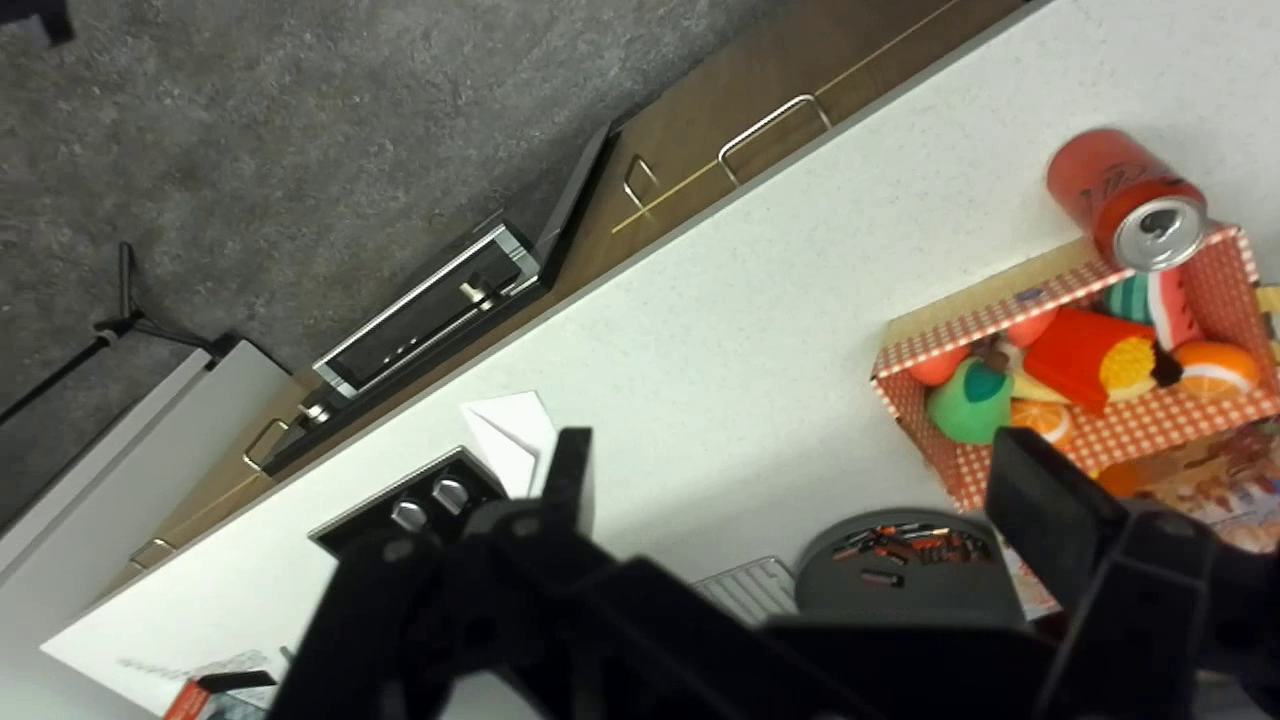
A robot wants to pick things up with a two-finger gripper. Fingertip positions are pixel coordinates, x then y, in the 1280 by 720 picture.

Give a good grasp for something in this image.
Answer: [[1079, 255], [1201, 165]]

